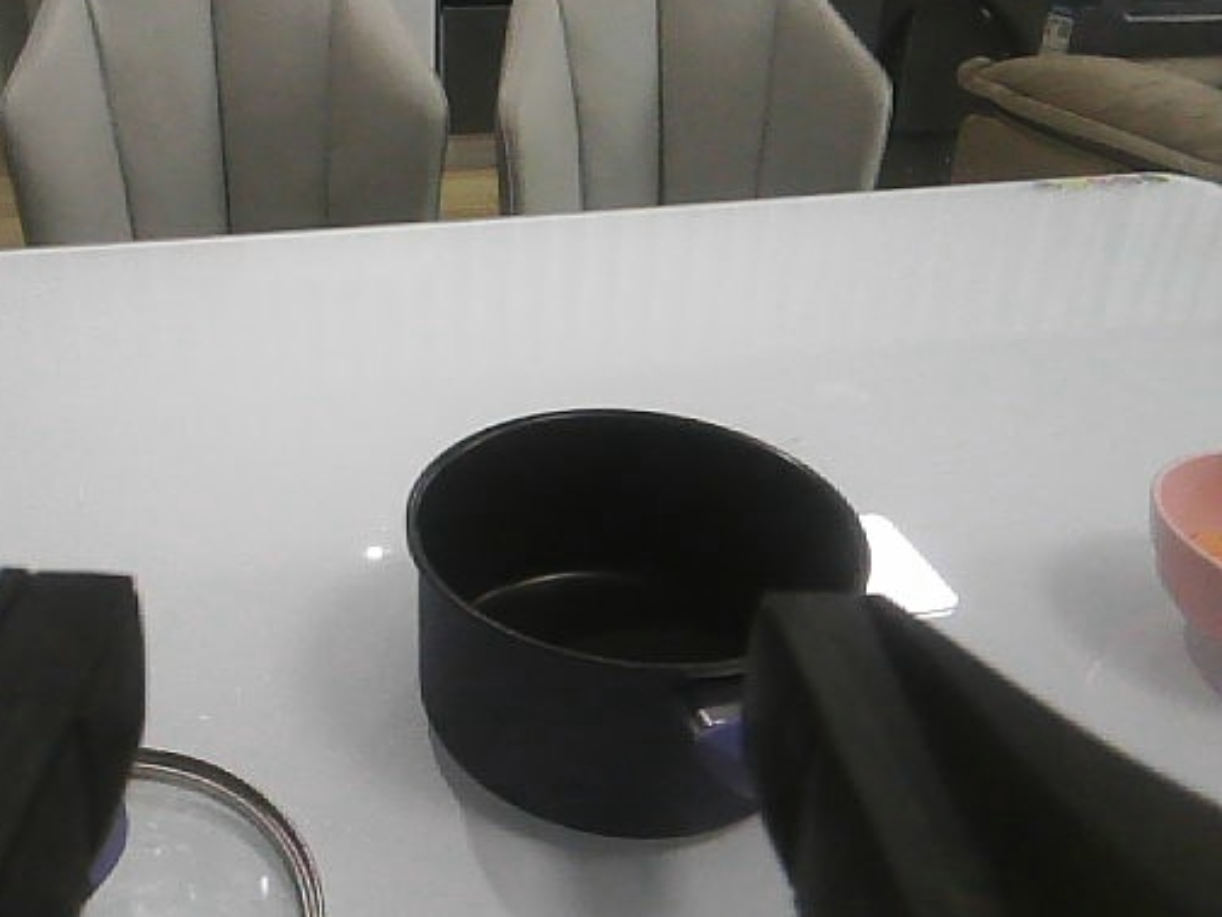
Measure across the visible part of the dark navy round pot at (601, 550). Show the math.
True size ≈ 17.4 cm
Edges: (501, 794), (699, 422)
Size in the image = sqrt((699 - 501)^2 + (794 - 422)^2) = 421 px
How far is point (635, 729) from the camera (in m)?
0.390
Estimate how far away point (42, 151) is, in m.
1.268
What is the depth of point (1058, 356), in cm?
77.3
